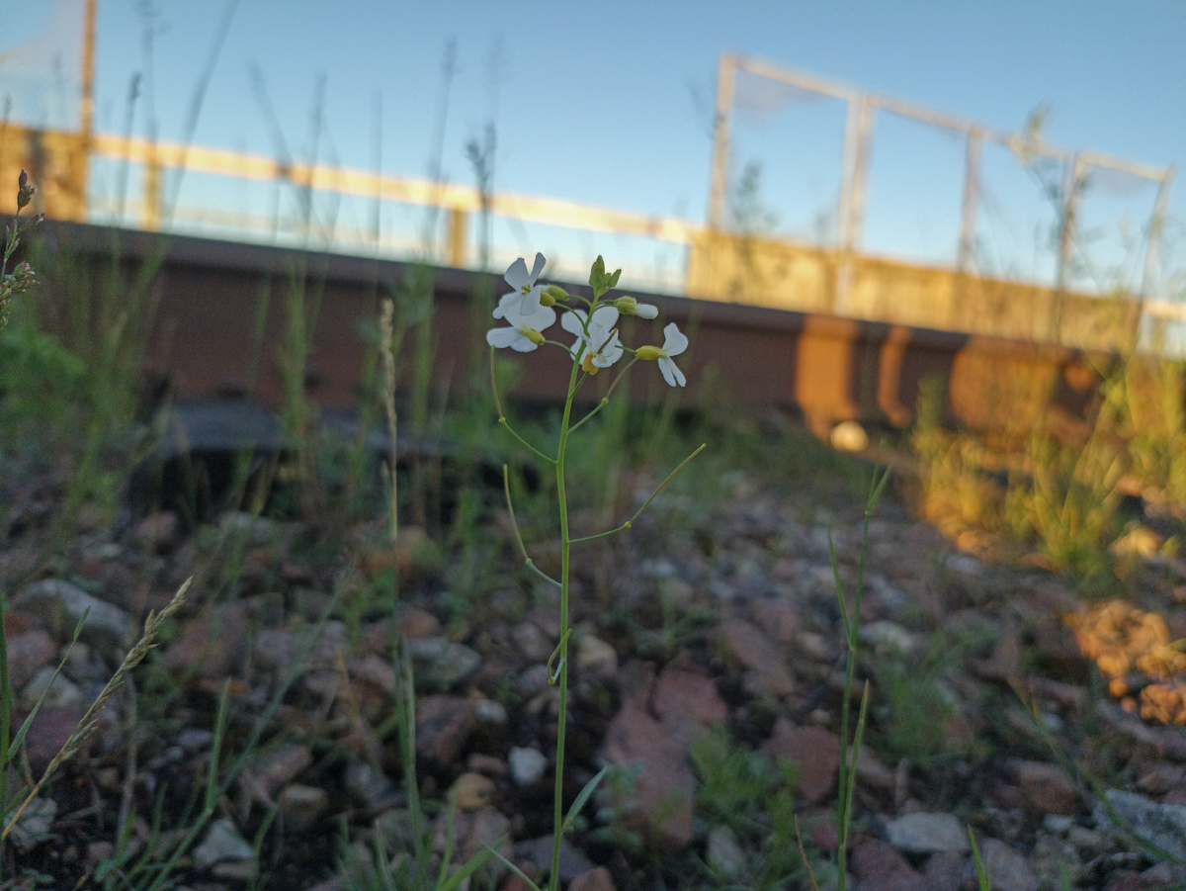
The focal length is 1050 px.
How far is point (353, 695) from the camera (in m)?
0.485
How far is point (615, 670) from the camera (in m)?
0.553
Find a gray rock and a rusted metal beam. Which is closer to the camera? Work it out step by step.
Gray rock: pixel (71, 611), depth ≈ 50.3 cm
Rusted metal beam: pixel (462, 315), depth ≈ 102.0 cm
Comparison: 50.3 < 102.0
Closer to the camera: gray rock
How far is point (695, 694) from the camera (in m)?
0.533
